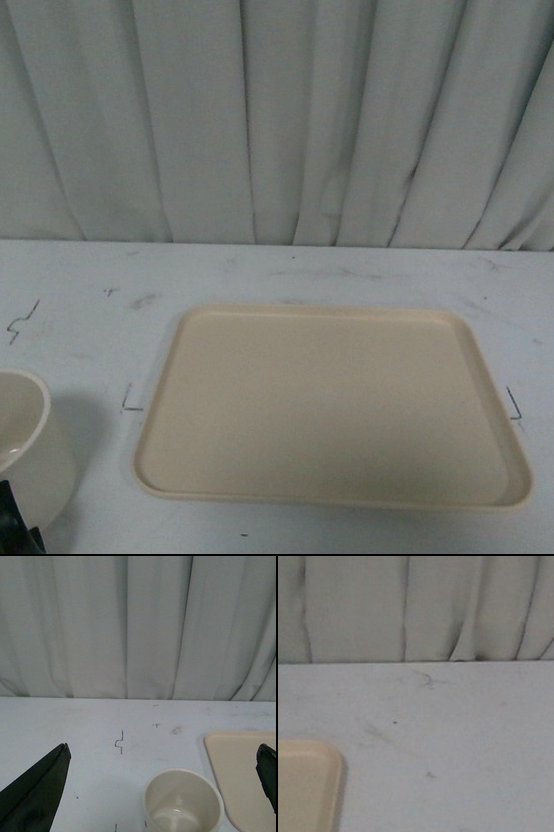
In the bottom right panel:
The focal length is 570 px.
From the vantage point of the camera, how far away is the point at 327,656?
60.2cm

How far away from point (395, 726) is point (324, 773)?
0.09m

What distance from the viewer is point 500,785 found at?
0.47 m

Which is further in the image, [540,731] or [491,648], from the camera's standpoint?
[491,648]

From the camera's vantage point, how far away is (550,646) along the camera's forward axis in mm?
603

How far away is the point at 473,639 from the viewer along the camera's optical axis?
1.937 feet

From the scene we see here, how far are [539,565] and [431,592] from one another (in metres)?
0.10

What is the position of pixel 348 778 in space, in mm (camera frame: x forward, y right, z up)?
(473, -55, -69)

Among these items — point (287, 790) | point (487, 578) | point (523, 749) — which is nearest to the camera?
point (287, 790)

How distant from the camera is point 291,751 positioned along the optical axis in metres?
0.49

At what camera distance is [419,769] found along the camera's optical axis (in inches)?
18.96

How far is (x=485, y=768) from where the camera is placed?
484mm

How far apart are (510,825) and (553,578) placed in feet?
0.78

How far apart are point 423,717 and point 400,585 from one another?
0.419ft

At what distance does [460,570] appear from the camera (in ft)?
1.71

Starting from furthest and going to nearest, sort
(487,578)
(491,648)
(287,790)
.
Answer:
(491,648), (487,578), (287,790)

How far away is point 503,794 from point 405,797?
7.7 cm

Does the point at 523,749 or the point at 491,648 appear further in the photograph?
the point at 491,648

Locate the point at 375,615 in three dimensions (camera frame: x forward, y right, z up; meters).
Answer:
(0.566, -0.040, 0.079)

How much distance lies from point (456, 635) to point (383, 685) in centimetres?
9.1

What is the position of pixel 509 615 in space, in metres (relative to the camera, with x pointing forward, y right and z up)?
(0.572, 0.093, 0.080)

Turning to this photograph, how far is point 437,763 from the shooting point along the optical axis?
487 millimetres
